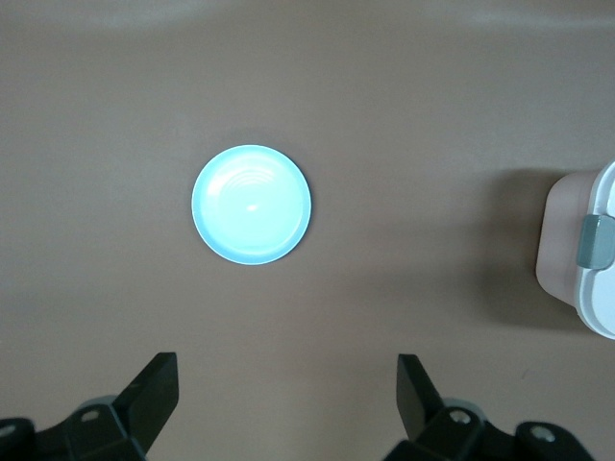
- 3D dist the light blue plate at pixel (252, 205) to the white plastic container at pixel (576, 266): 17.8 inches
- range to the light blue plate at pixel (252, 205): 23.2 inches
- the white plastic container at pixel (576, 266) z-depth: 18.3 inches
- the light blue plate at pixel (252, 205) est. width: 7.3 inches
